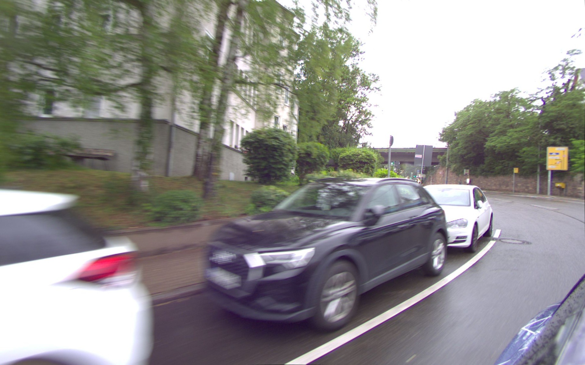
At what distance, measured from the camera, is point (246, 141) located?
10.5 m

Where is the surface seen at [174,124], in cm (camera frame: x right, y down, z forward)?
(-401, -184, 1064)

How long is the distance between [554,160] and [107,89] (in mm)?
43232

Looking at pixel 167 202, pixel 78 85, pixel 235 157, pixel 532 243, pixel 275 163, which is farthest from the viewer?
pixel 235 157

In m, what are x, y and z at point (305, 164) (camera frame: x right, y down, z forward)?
(0.66, -0.55, 11.84)

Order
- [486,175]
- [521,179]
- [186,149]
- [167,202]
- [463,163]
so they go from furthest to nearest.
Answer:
[463,163]
[486,175]
[521,179]
[186,149]
[167,202]

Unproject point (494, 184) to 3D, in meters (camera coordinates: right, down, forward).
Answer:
(32.64, 0.86, 47.83)

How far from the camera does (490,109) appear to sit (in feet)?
147

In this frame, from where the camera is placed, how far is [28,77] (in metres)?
5.04

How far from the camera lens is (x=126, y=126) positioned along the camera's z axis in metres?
5.64

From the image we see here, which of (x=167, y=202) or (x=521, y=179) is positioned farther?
(x=521, y=179)

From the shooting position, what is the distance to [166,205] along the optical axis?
5666 millimetres

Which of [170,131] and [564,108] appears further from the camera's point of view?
[564,108]

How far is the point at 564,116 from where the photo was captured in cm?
3623

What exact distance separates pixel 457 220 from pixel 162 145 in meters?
8.91

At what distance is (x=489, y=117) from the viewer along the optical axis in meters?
47.5

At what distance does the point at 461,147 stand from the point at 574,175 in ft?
57.2

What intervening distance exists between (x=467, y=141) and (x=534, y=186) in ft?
60.6

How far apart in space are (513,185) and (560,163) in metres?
10.5

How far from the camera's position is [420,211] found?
15.0 ft

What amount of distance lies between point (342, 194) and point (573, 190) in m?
41.4

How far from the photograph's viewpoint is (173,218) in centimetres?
570
